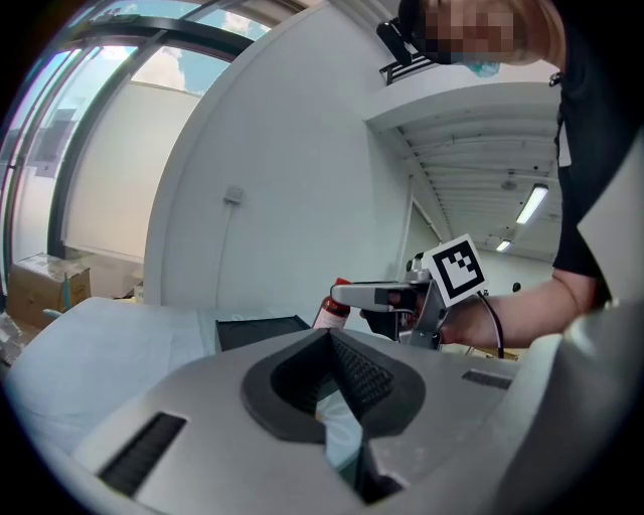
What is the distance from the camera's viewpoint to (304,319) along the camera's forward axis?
0.63 m

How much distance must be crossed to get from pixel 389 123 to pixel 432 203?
6.509ft

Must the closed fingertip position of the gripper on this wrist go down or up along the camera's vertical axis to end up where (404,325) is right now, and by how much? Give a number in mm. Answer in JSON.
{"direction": "down", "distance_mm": 46}

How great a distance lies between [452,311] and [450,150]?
229.6 cm

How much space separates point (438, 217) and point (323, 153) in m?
3.28

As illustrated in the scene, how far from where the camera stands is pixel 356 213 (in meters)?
1.28

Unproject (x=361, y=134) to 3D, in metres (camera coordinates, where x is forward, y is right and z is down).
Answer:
(1.171, 0.353, -1.139)

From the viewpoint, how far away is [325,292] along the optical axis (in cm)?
119.3

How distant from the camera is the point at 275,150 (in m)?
0.77

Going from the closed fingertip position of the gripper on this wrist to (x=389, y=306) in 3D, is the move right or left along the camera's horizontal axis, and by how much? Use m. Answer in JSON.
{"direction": "right", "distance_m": 0.072}

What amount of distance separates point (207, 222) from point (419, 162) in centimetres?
258.5

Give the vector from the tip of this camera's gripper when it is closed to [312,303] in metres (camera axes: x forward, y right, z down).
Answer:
(1.016, -0.095, 0.307)

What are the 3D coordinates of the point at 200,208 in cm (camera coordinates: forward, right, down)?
(59.7, -59.3, -22.9)

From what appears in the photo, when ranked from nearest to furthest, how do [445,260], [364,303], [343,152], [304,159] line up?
[445,260] < [364,303] < [304,159] < [343,152]

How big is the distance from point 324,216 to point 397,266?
1363mm

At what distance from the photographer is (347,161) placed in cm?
111.8

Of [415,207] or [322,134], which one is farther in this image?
[415,207]

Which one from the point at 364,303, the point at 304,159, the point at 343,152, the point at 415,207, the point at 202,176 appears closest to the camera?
the point at 364,303

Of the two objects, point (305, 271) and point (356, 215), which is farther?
point (356, 215)

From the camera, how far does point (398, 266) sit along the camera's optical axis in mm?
1911

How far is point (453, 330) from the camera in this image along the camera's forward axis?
15.5 cm

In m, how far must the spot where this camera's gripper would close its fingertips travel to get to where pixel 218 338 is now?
0.30

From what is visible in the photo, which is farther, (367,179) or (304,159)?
(367,179)

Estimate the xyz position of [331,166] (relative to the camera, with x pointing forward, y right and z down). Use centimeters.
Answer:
(103.3, 5.7, -66.8)

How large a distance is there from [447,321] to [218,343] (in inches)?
15.70

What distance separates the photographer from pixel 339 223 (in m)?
1.17

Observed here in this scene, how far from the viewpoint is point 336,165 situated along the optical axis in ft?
3.47
